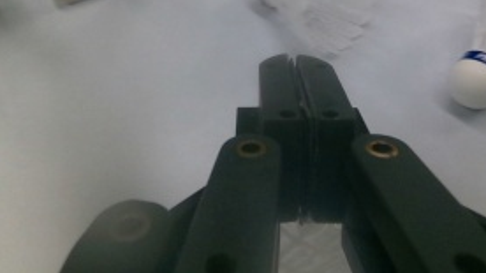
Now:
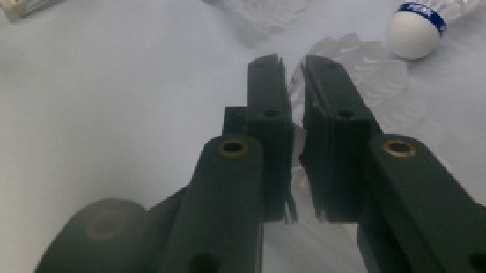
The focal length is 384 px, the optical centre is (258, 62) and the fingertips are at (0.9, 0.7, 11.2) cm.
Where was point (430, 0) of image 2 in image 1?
out of view
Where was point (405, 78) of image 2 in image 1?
[465, 127]
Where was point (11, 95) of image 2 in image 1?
[57, 87]
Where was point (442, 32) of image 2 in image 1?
out of view
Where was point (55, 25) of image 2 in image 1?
[103, 17]
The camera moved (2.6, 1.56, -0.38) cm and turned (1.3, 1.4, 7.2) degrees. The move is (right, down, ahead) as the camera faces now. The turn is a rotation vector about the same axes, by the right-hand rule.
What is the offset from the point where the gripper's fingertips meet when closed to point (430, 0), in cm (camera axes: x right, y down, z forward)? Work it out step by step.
Same point in image 1: out of view, so can't triangulate
Estimated depth ≈ 19.0 cm
Right of the camera = (x − centre x) × depth ÷ focal length = (430 − 258) × 19.0 ÷ 384 = 8.5 cm
Down from the camera = (y − centre y) × depth ÷ focal length = (0 − 62) × 19.0 ÷ 384 = -3.1 cm
From the fingertips = (right, down, depth) − fingertips = (8.5, -3.1, 19.0) − (0.9, 0.7, 11.2) = (7.6, -3.8, 7.8) cm
Between the fingers? no
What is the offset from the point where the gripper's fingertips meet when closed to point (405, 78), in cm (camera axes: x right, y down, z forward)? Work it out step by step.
Same point in image 1: (465, 127)
Lens distortion: small
Without the rotation = (465, 127) rotated by (-1.3, -1.4, -7.2) degrees = (461, 109)
Disparity in x = 461 − 405 = 56 px
Pixels from centre = 461 − 258 = 203 px
Depth = (focal length × move right − pixels from centre × move ahead) ÷ disparity = (384 × 2.6 − 203 × (-0.38)) ÷ 56 = (998.4 − (-77.14)) ÷ 56 = 1075.54 ÷ 56 = 19.2 cm
Right of the camera = (x − centre x) × depth ÷ focal length = (405 − 258) × 19.2 ÷ 384 = 7.4 cm
Down from the camera = (y − centre y) × depth ÷ focal length = (78 − 62) × 19.2 ÷ 384 = 0.8 cm
From the fingertips = (right, down, depth) − fingertips = (7.4, 0.8, 19.2) − (0.9, 0.7, 11.2) = (6.5, 0.1, 8.0) cm
Between the fingers? no
